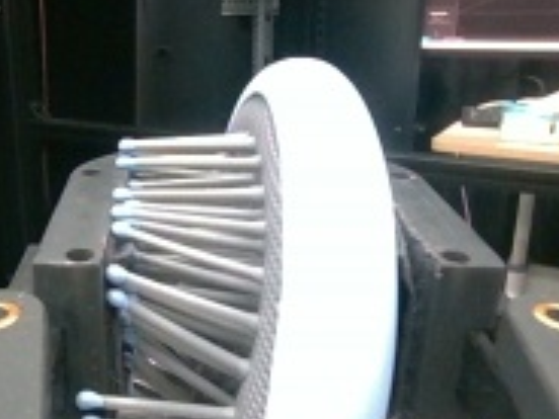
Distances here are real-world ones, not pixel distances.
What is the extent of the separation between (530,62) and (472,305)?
1636 millimetres

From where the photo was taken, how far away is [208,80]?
161.3 centimetres

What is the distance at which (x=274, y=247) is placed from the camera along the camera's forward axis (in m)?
0.080

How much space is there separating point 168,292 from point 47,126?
140.9 centimetres

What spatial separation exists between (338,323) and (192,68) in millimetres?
1545

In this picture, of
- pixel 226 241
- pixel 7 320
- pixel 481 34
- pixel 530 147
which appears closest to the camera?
pixel 7 320

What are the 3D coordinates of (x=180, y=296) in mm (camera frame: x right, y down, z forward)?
(-13, 11, 86)

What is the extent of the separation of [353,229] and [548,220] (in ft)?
5.930

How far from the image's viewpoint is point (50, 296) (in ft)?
0.253

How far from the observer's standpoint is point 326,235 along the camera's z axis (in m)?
0.078

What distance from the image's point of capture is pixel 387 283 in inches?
3.09

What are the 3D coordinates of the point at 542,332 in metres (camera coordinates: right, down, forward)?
(0.027, 0.013, 0.074)

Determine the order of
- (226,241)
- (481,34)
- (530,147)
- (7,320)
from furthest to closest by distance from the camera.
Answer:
1. (481,34)
2. (530,147)
3. (226,241)
4. (7,320)

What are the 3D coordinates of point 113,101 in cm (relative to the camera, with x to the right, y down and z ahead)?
(-35.9, -23.3, 138.9)

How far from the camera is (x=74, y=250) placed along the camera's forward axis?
0.264 ft

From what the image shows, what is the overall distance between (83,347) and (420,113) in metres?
1.664

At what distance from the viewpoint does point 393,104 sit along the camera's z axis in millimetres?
1565

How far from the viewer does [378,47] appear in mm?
1614

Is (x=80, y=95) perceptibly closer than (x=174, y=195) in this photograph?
No

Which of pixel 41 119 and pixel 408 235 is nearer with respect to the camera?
pixel 408 235

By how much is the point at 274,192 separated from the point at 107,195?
2.8 centimetres

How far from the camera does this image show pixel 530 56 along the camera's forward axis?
150.6cm

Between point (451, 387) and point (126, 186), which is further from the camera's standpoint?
point (126, 186)
